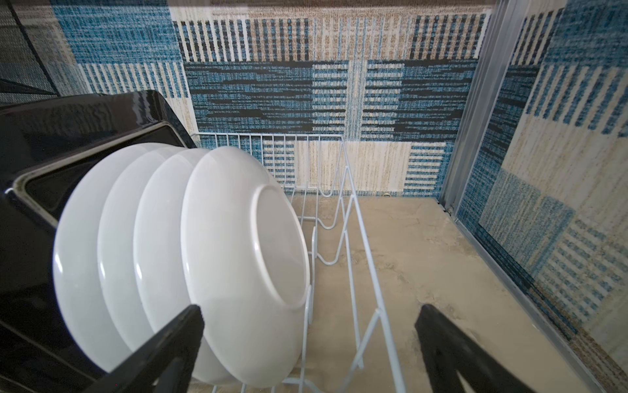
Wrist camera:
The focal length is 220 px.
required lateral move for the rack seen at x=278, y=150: Left.
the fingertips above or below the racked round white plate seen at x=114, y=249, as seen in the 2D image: Below.
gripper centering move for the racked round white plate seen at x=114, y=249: Left 118 mm, up 2 mm.
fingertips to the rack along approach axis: 429 mm.
